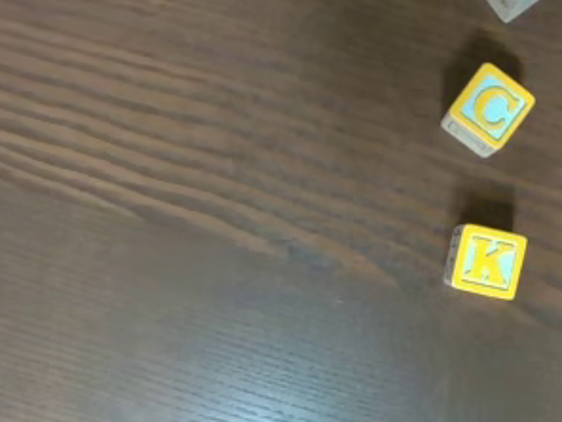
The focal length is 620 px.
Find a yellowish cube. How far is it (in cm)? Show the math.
Pixel: (487, 255)
Edges: (448, 252), (520, 270)
Span in the image = √((520 - 448)² + (270 - 252)²) = 74 px
True span ≈ 3.4 cm
Distance from the camera = focal length × true span / span in the image = 620 × 3.4 / 74 = 28.5 cm
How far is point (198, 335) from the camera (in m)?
0.318
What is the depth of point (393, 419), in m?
0.320
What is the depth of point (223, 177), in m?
0.313
